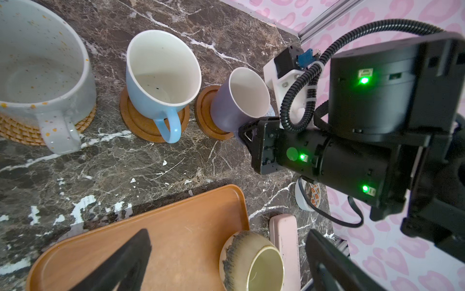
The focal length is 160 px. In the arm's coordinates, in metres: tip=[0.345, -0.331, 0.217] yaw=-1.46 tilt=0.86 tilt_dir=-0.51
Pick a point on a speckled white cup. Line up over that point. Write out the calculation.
Speckled white cup: at (42, 70)
Spot straight below the gripper: (153, 202)
Offset right in the picture ≈ -0.142 m
Offset up in the picture ≈ 0.158 m
Picture right, in the arm's axes = (cos(yaw), sin(yaw)) = (cos(-1.46), sin(-1.46)) = (0.111, -0.994)
Picture up, in the arm's axes = (-sin(yaw), cos(yaw)) = (0.994, 0.111)
Move = offset right · picture right + offset up · picture up = -0.142 · (0.111, -0.994) + 0.158 · (0.994, 0.111) = (0.141, 0.159) m
New position = tip + move = (0.345, -0.331) + (0.141, 0.159) = (0.486, -0.172) m
Distance to move = √(0.141² + 0.159²) = 0.213 m
Lined up before the move (within 0.02 m)? 0.213 ≥ 0.02, so no
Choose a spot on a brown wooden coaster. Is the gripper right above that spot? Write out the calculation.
Brown wooden coaster: at (205, 113)
Spot straight below the gripper: (153, 202)
Offset right in the picture ≈ 0.080 m
Offset up in the picture ≈ 0.152 m
Picture right, in the arm's axes = (cos(yaw), sin(yaw)) = (cos(-1.46), sin(-1.46)) = (0.111, -0.994)
Picture up, in the arm's axes = (-sin(yaw), cos(yaw)) = (0.994, 0.111)
Move = offset right · picture right + offset up · picture up = 0.080 · (0.111, -0.994) + 0.152 · (0.994, 0.111) = (0.160, -0.063) m
New position = tip + move = (0.345, -0.331) + (0.160, -0.063) = (0.505, -0.394) m
Distance to move = √(0.160² + (-0.063)²) = 0.172 m
Lined up (within 0.02 m)? 0.172 ≥ 0.02, so no
